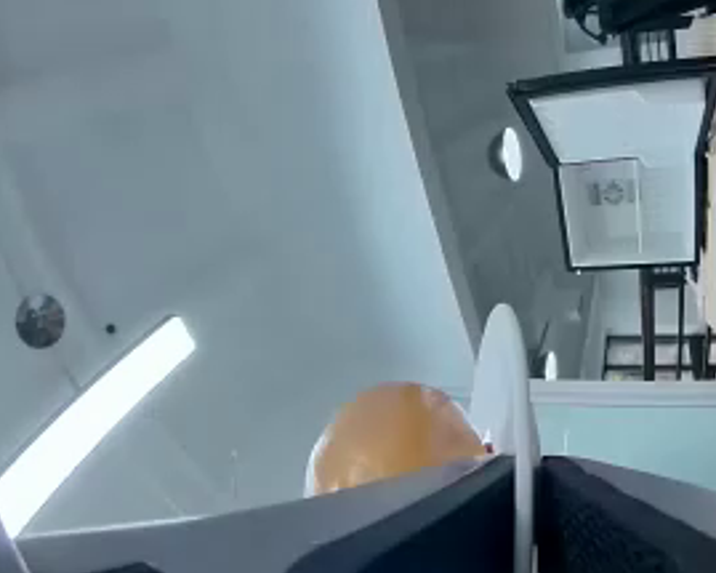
For this image, is the point at x=283, y=73 less than 6 m away from the camera? Return a boolean.
True
For this image, is the point at x=177, y=355 less than 1 m away from the camera? Return a boolean.
False
For this image, is the point at x=254, y=481 less than 5.1 m away from the camera? Return a boolean.
True
